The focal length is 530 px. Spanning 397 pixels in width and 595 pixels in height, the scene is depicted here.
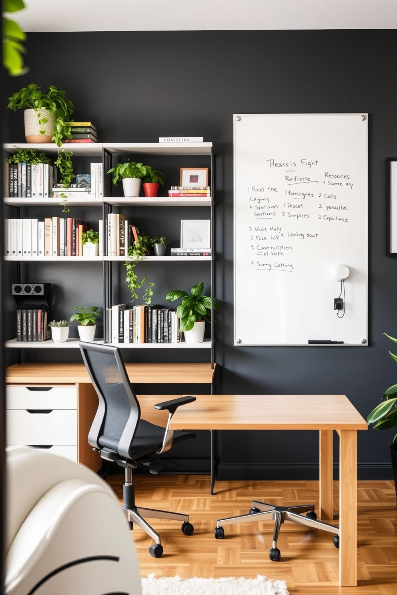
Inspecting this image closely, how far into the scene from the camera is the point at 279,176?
3746mm

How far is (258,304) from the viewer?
3779mm

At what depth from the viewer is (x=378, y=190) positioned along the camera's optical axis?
375 centimetres

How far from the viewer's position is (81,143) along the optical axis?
3564 mm

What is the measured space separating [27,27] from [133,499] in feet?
10.6

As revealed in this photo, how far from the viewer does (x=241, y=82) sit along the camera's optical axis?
3.76 meters

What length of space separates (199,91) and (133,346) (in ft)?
6.09

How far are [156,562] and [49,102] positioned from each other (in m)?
2.88

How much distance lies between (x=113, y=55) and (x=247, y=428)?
112 inches

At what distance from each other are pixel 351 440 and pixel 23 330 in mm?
2296

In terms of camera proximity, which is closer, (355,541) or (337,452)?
(355,541)

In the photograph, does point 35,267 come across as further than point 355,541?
Yes

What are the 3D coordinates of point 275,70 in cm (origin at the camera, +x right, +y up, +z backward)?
(54, 160, -375)

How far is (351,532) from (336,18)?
3.15 metres

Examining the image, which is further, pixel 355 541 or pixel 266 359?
pixel 266 359

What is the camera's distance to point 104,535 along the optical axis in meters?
1.08

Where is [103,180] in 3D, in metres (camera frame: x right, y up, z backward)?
(-0.64, 0.78, -3.57)

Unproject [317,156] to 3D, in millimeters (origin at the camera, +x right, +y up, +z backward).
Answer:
(835, 989, -3734)

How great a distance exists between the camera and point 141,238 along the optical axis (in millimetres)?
3586

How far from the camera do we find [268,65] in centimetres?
375

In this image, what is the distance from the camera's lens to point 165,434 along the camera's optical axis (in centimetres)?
277
